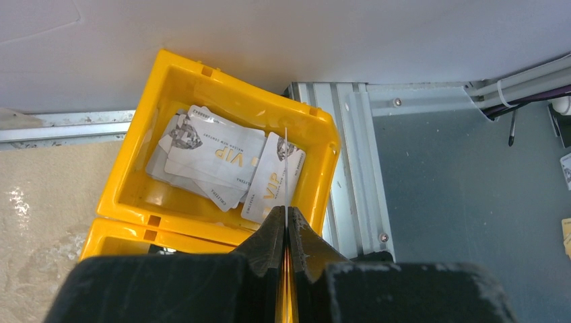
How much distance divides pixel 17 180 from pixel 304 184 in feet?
0.781

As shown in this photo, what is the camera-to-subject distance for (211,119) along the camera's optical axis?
26.6cm

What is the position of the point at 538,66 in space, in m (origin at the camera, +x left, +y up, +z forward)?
(-0.299, 0.119, 0.349)

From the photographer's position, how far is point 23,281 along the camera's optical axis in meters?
0.224

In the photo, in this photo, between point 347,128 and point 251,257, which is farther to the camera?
point 347,128

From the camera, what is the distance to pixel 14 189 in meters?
0.228

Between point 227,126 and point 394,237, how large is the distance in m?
0.227

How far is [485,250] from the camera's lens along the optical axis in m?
0.393

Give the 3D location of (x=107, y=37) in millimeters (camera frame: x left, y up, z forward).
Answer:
(108, 76, 170)

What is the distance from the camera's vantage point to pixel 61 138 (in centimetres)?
25.8

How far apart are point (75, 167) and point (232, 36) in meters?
0.175

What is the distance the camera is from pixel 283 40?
21.3cm

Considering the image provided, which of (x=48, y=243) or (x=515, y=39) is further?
(x=515, y=39)

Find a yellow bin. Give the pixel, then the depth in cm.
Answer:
(316,124), 24.9 cm

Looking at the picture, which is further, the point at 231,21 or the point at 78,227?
the point at 78,227

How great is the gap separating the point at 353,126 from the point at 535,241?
348 mm

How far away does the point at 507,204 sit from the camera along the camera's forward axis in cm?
41.7

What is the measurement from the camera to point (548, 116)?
47.2cm
